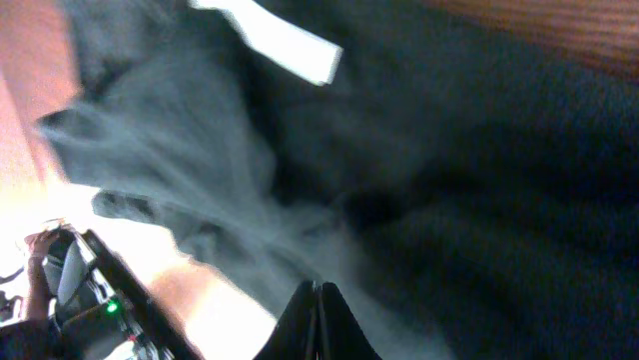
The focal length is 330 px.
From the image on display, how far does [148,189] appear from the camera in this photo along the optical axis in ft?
0.670

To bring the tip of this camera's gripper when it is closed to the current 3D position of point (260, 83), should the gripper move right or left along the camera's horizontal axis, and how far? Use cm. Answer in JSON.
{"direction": "left", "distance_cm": 2.3}

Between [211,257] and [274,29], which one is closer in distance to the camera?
[274,29]

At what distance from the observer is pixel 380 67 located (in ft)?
0.362

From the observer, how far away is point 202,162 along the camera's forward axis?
6.38 inches

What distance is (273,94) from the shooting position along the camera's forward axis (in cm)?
13.5

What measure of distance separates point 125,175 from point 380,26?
0.186 metres

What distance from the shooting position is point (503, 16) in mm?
89

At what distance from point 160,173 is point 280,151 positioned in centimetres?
9.4

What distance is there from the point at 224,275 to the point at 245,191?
0.097 metres

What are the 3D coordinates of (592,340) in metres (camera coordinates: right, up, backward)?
(0.080, -0.047, -0.094)

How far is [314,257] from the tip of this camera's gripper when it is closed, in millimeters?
48

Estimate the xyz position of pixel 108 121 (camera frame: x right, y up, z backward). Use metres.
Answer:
(-0.120, 0.033, -0.184)

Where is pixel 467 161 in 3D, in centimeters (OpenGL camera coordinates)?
(4.8, 0.6, -10.3)

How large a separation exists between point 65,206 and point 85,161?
563 millimetres

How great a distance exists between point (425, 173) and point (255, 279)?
134 millimetres

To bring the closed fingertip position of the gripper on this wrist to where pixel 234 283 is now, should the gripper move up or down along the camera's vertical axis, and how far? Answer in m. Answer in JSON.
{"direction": "down", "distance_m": 0.036}

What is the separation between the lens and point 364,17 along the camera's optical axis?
0.355 feet

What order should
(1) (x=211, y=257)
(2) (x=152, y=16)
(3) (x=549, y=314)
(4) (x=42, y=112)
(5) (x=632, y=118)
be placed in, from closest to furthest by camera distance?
1. (5) (x=632, y=118)
2. (3) (x=549, y=314)
3. (2) (x=152, y=16)
4. (1) (x=211, y=257)
5. (4) (x=42, y=112)

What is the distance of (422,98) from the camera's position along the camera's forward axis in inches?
4.17

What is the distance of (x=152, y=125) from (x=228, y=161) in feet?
0.165

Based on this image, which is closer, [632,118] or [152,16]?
[632,118]

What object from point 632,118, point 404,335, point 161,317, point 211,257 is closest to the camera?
point 632,118

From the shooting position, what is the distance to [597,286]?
0.090m

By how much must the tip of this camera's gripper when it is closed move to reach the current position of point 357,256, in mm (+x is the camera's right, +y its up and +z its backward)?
(17, 4, -35)

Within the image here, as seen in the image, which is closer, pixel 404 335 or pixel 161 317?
pixel 404 335

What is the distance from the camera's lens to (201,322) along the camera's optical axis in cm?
32.7
